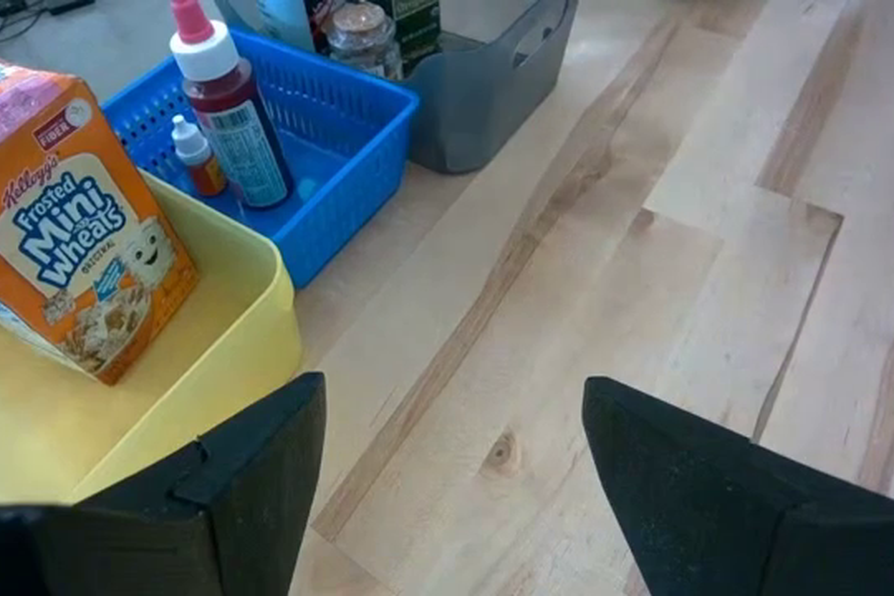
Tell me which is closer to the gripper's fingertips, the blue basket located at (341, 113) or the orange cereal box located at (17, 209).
the orange cereal box
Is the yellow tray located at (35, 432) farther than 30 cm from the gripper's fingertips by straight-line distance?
nope
